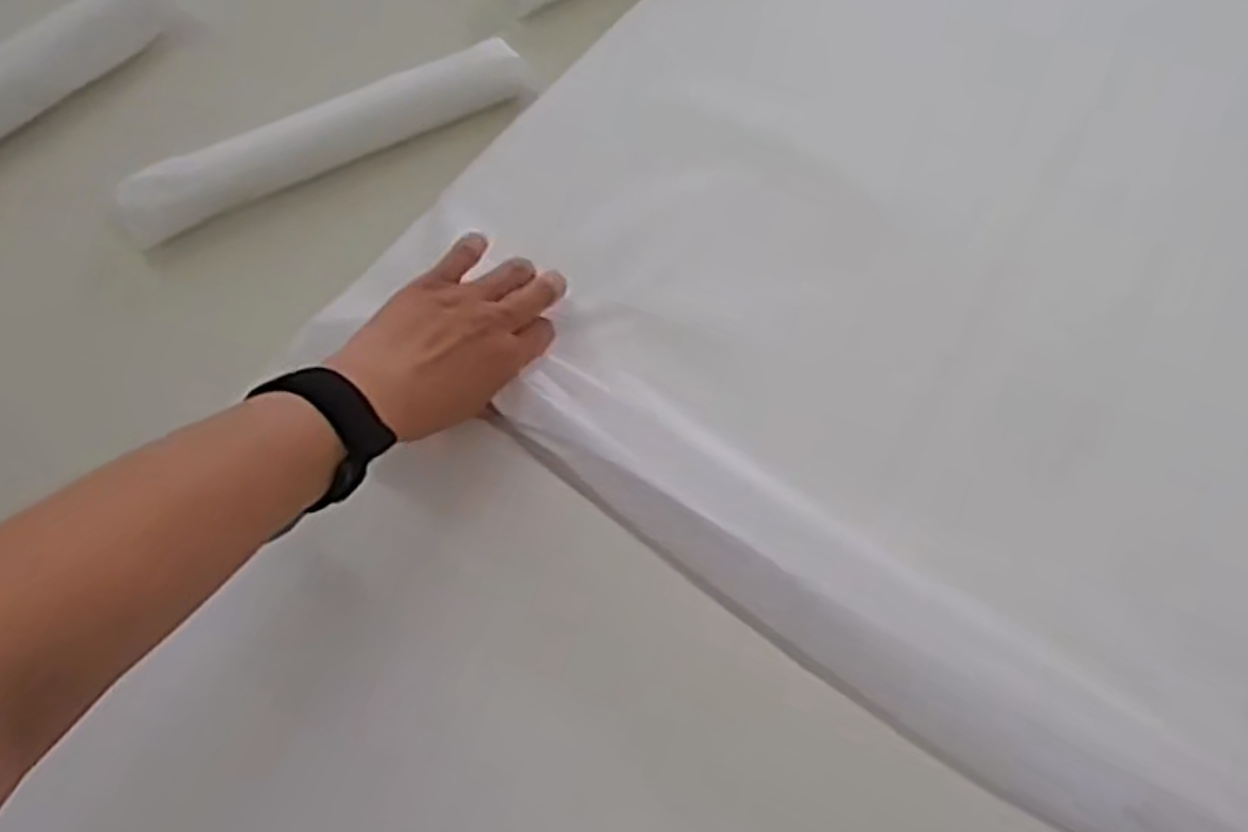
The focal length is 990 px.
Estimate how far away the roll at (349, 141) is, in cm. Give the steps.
Edges: (118, 222), (521, 57)
True size ~ 30.8 cm
Size in pixels = sqrt((521 - 118)**2 + (222 - 57)**2) = 435 px
Distance from the camera = focal length * true size / size in pixels = 990 * 30.8 / 435 = 70.1 cm
